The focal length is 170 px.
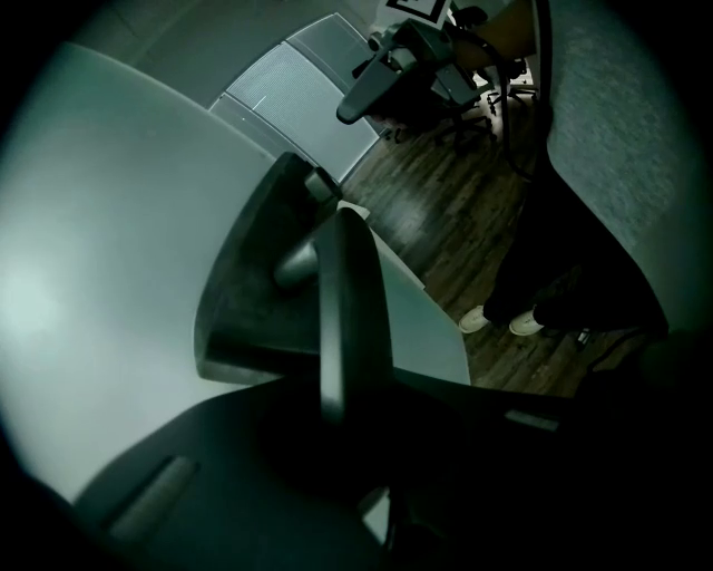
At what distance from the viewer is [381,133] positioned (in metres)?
2.48

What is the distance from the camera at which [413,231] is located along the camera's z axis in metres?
1.25

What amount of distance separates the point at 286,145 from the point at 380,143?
62.47 inches

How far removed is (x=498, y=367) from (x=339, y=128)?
3.40m

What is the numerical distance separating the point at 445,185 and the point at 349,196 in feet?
4.29

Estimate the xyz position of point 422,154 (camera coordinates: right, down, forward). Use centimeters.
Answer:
(75.3, -148.7, 159.3)

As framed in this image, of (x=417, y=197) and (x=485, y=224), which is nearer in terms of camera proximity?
(x=485, y=224)

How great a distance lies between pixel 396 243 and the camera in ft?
4.29

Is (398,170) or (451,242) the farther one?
(398,170)

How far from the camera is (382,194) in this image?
5.625 ft

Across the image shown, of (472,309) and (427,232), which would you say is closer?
(472,309)

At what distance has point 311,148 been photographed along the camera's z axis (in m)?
2.14

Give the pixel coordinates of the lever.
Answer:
(343, 301)

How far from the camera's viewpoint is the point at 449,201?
1.14m

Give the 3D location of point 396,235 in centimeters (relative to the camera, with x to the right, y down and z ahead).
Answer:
(31.8, -39.1, 134.4)

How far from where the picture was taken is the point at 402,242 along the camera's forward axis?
4.157 feet

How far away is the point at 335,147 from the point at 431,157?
5.398 feet

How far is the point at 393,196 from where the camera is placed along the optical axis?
158.1 cm
